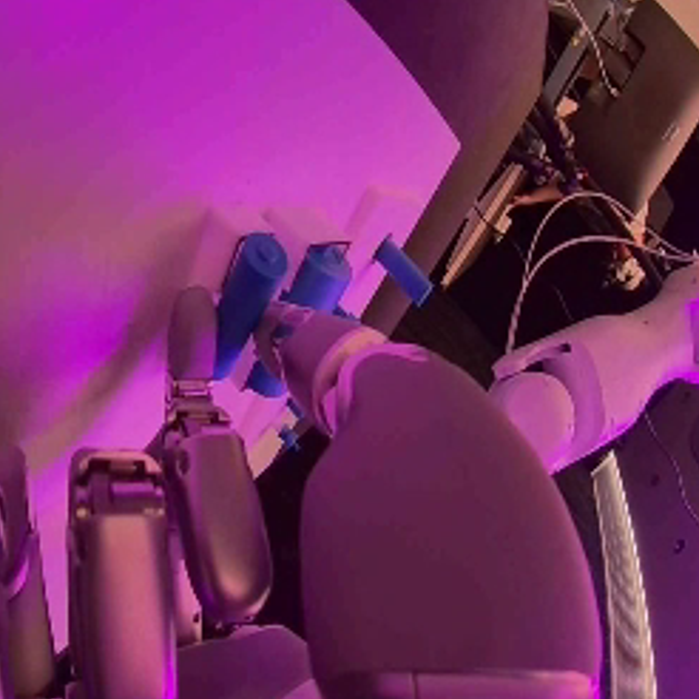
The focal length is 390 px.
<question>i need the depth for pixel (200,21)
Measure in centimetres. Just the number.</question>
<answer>7.2</answer>
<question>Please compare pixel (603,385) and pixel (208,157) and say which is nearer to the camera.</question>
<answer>pixel (208,157)</answer>
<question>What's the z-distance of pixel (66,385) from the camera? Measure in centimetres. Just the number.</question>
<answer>9.3</answer>
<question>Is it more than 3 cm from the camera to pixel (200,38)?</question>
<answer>Yes.</answer>
